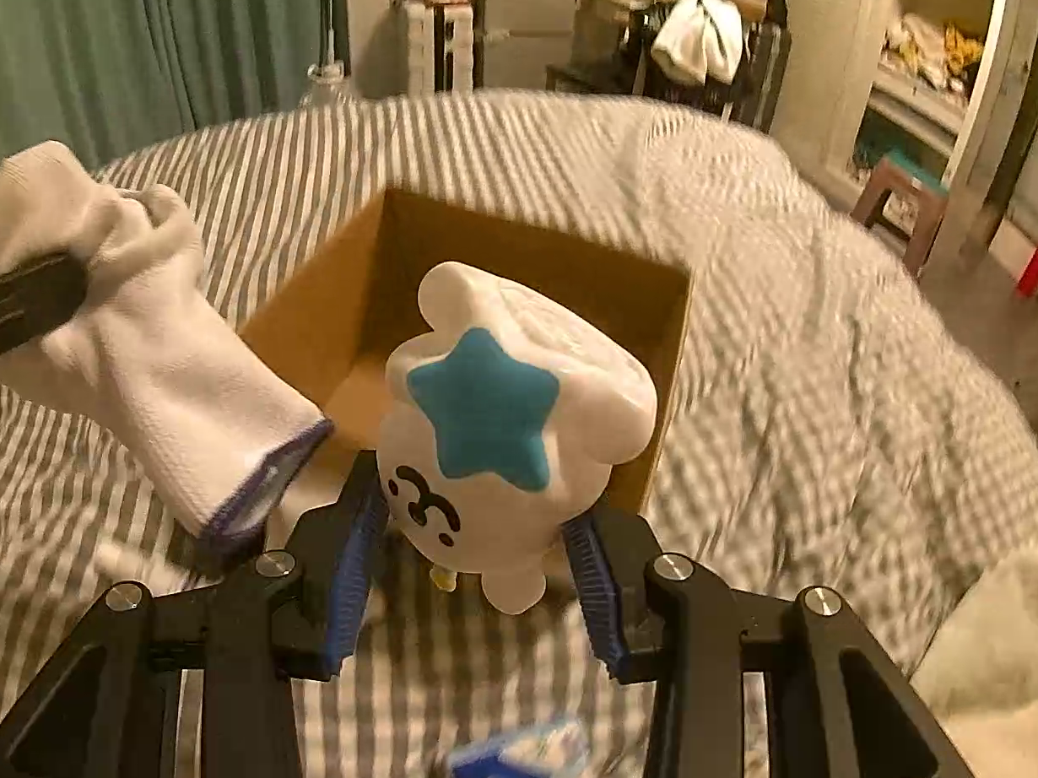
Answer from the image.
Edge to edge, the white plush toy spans 44 millimetres.
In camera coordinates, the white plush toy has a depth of 83 millimetres.
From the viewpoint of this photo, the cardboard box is 336 millimetres away.
